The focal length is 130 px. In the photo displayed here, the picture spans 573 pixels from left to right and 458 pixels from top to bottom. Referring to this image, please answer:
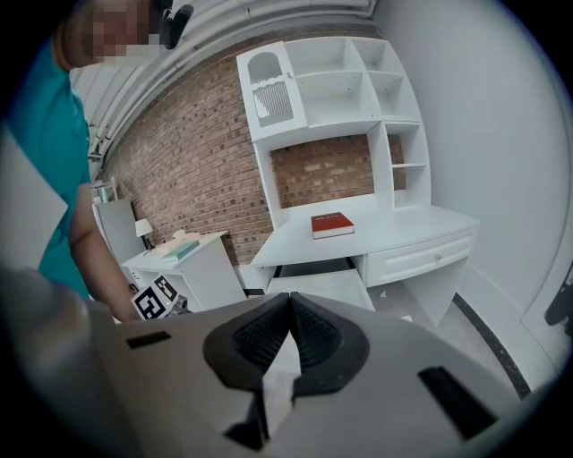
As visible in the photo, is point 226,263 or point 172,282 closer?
point 172,282

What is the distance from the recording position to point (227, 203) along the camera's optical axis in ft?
3.63

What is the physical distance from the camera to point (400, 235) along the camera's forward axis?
41.8cm

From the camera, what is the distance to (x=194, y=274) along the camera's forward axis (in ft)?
2.50

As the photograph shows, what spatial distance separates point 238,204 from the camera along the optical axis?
1099 millimetres

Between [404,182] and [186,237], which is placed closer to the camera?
[404,182]

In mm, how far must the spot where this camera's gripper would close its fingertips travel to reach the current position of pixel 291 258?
353

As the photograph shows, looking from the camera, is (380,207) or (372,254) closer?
(372,254)

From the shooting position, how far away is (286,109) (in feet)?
1.83

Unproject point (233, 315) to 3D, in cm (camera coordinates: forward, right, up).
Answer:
(6.5, -3.1, -4.7)

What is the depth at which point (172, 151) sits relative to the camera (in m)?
1.00

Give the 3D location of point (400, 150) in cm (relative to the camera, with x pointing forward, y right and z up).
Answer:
(76.9, 83.5, 59.6)

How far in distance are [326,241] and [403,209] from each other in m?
0.55

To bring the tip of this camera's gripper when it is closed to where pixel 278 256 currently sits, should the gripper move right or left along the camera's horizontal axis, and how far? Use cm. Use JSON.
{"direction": "left", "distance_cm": 3.3}

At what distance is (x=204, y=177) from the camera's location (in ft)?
3.46

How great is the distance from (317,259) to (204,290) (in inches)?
34.17

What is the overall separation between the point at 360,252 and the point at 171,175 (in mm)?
1721

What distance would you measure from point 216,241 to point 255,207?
43.1 cm

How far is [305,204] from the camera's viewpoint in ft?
3.38

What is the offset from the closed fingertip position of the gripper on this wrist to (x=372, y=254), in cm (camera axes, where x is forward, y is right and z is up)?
(28.9, 27.5, -2.8)

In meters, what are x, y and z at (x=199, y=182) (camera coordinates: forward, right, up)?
(1.074, -0.831, 0.437)

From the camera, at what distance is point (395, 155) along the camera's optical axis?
2.592ft

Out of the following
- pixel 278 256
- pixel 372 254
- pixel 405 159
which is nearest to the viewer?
pixel 372 254

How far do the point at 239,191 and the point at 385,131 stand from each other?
1.08 metres

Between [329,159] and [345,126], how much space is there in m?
0.30

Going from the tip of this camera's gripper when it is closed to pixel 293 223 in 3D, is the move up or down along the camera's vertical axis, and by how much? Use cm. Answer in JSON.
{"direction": "up", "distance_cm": 9.3}

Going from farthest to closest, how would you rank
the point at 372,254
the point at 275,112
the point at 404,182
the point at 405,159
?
the point at 404,182
the point at 405,159
the point at 275,112
the point at 372,254
